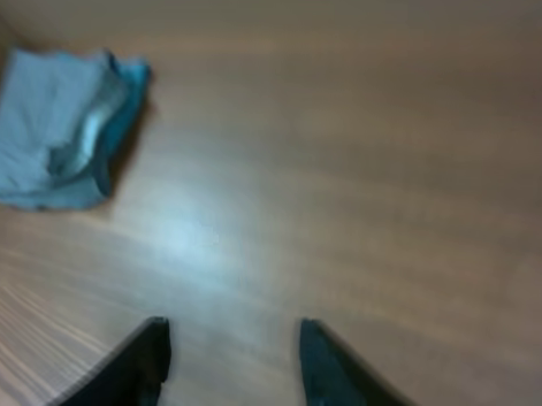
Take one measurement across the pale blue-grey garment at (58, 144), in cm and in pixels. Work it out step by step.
True size ≈ 24.3 cm
Opposite edges: (43, 207), (80, 58)
Size in pixels = √((80 - 43)² + (207 - 58)²) = 154 px
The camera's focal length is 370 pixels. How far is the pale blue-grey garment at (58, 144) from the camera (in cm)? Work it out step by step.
Depth = focal length · true size / size in pixels = 370 · 24.3 / 154 = 58.4 cm
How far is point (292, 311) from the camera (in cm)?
40.3
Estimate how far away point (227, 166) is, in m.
0.518
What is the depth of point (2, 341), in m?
0.527
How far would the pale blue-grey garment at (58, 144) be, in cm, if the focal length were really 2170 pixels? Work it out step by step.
Depth = focal length · true size / size in pixels = 2170 · 24.3 / 154 = 342.4 cm
